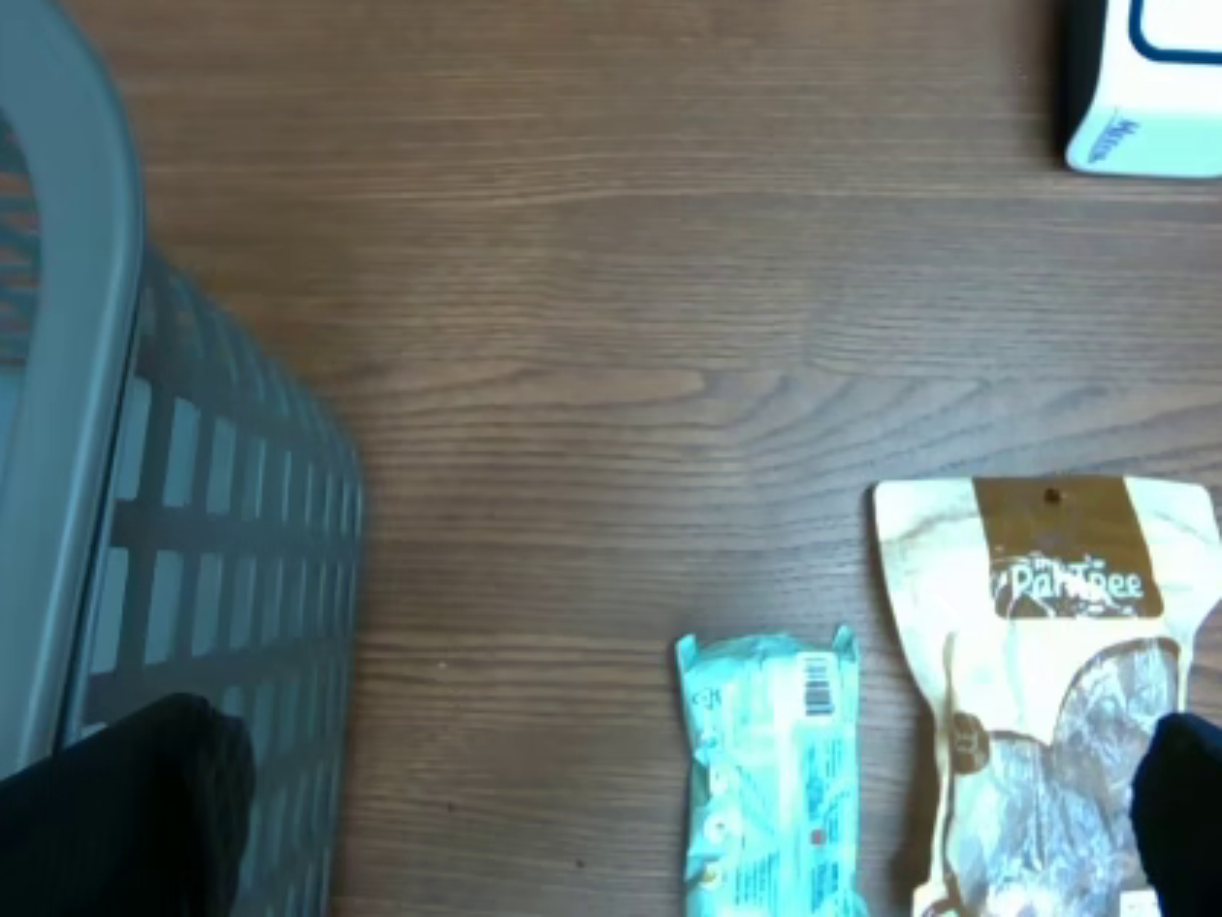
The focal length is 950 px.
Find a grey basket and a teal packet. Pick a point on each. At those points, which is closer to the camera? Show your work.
Grey basket: pixel (56, 490), depth: about 13.1 cm
Teal packet: pixel (769, 688), depth: about 39.5 cm
Comparison: 13.1 < 39.5
Answer: grey basket
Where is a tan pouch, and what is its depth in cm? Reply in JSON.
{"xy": [1060, 574], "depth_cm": 39.0}
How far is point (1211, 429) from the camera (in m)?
0.43
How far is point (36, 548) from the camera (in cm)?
13.0
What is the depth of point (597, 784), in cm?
41.0
